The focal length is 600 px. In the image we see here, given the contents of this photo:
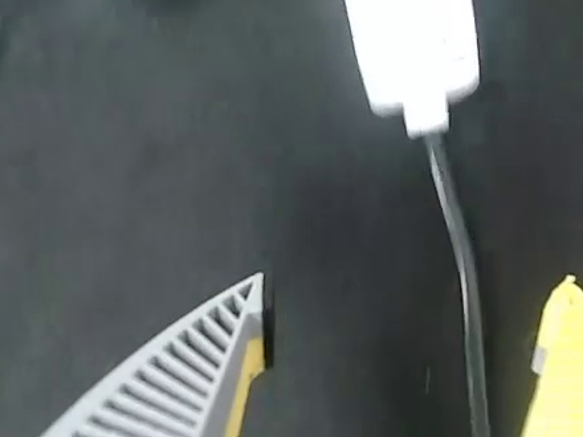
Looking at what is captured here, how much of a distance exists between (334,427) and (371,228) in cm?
5.4

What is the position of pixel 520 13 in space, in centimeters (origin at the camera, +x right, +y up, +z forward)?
(6.6, 5.9, 17.2)

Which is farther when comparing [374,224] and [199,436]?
[374,224]

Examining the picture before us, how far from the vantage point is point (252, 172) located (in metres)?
0.168

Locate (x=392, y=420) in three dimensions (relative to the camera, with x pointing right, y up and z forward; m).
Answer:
(0.027, -0.054, 0.164)

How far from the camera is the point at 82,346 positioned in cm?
16.4

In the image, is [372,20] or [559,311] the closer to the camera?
[559,311]

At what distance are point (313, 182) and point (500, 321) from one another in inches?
2.52

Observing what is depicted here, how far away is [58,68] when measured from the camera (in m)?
0.169

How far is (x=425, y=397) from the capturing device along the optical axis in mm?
164

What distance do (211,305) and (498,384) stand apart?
0.297ft

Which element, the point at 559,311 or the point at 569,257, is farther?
the point at 569,257

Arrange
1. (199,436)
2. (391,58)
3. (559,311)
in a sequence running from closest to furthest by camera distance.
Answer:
(199,436) < (559,311) < (391,58)

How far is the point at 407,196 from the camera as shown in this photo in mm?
168

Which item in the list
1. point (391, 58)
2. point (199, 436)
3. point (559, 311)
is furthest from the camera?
point (391, 58)

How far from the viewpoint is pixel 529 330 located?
166 millimetres

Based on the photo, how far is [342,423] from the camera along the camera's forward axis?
0.163 m

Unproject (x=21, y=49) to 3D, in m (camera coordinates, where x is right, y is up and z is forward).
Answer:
(-0.075, 0.047, 0.169)

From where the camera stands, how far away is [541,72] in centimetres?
17.1

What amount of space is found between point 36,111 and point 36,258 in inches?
1.60

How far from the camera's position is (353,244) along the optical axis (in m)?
0.167

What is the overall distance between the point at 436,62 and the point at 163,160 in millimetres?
78

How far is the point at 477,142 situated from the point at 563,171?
2.6cm
